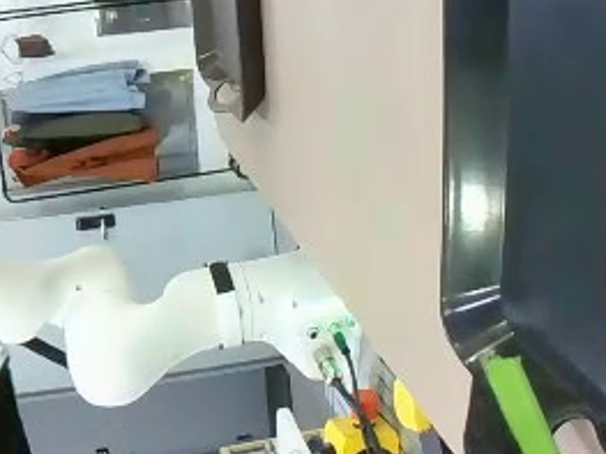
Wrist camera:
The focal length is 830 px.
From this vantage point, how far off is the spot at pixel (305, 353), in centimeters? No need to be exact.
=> About 112 centimeters.
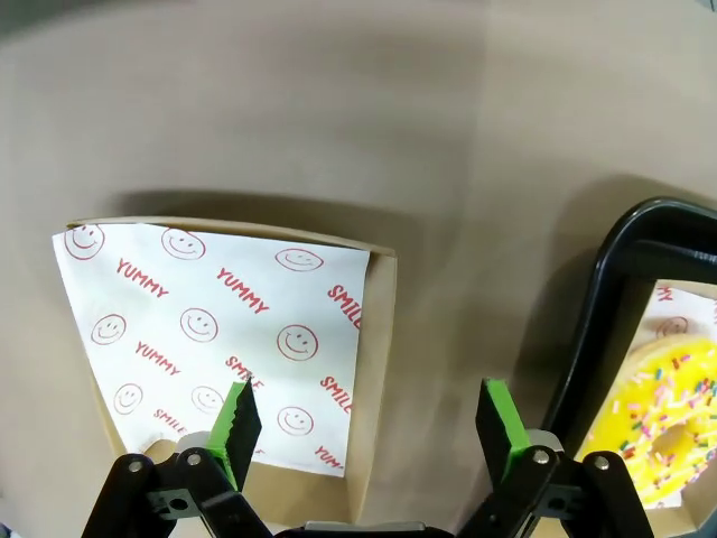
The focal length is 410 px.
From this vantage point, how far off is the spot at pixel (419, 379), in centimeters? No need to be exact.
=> About 18 centimeters.
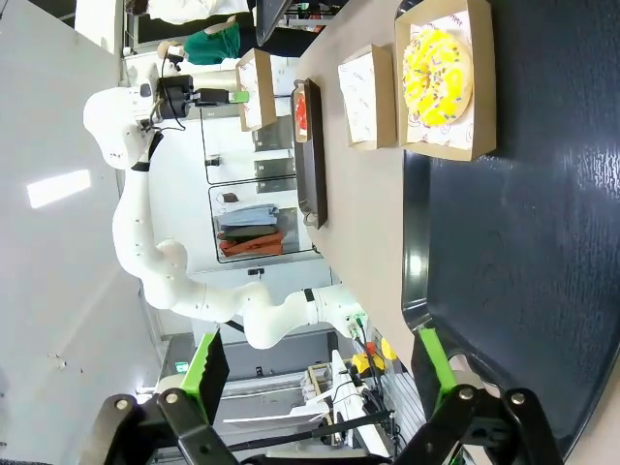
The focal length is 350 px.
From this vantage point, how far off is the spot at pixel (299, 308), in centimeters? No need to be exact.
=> About 107 centimeters.
